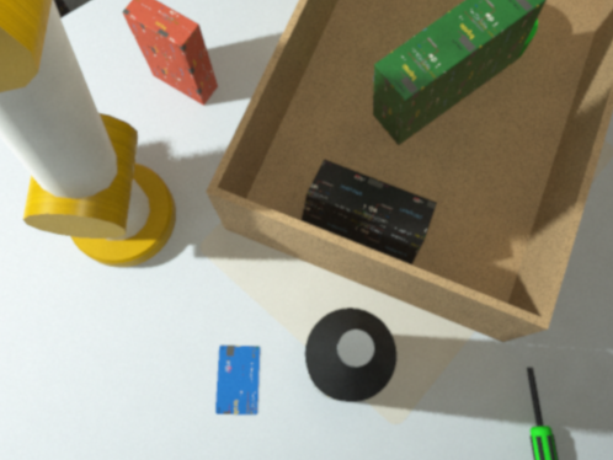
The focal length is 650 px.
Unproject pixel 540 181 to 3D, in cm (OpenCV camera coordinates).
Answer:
(32.9, -6.9, 90.8)

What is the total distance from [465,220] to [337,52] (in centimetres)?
31.5

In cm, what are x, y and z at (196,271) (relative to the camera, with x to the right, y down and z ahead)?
(-14.9, 5.5, 88.4)

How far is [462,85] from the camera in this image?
2.729ft

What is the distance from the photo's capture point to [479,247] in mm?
886

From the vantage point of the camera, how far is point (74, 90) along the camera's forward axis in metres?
0.496

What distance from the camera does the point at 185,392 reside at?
846 mm

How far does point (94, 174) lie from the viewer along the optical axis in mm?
640

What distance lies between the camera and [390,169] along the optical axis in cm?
91.5

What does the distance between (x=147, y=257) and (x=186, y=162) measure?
148 millimetres

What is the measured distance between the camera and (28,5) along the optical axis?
1.110ft

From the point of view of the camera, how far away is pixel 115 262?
85.6 cm

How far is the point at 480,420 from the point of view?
2.738 feet

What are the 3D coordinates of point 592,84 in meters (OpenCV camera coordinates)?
(0.383, -0.195, 0.858)

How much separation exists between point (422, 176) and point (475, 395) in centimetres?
29.9
